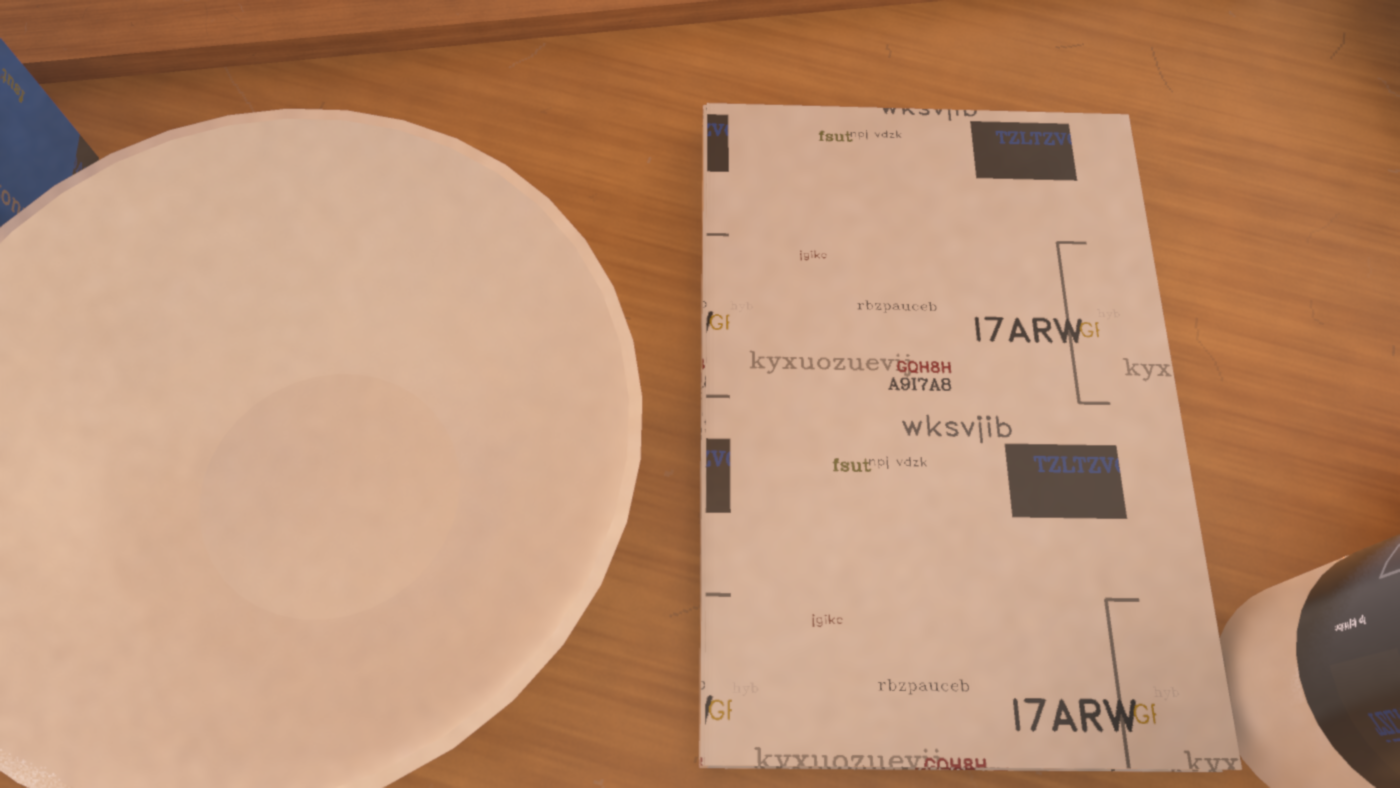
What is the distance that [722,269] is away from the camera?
1.022ft

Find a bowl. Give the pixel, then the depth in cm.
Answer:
(296, 454), 29.3 cm

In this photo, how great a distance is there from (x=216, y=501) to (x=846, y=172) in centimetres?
20.0

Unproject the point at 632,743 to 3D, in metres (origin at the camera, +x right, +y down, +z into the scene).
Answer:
(-0.017, 0.087, 0.272)

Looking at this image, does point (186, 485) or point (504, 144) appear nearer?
point (186, 485)

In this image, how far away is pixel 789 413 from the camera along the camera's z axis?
296 millimetres

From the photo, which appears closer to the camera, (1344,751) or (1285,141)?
(1344,751)

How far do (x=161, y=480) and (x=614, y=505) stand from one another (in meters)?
0.13

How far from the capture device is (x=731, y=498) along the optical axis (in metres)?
0.29

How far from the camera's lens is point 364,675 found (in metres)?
0.27

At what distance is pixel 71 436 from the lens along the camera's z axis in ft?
0.90

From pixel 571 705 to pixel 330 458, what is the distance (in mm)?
93

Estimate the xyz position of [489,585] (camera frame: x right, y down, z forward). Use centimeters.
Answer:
(-5.3, 4.8, 27.4)

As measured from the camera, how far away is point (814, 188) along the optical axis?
12.72 inches

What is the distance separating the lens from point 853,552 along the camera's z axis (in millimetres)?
282

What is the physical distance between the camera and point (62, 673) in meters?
0.24

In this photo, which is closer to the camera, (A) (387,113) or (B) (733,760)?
(B) (733,760)

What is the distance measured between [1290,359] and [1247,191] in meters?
0.06
